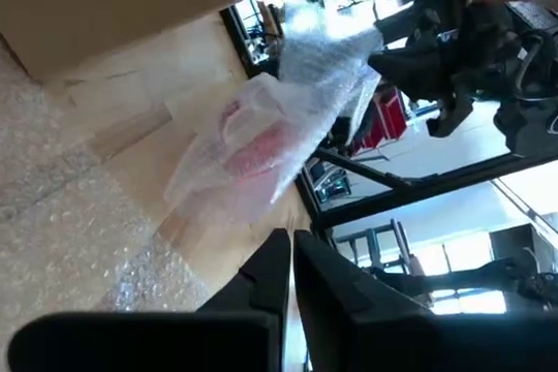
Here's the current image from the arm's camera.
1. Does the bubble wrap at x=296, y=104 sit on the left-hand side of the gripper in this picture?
No
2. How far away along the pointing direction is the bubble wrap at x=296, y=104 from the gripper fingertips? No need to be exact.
0.25 m
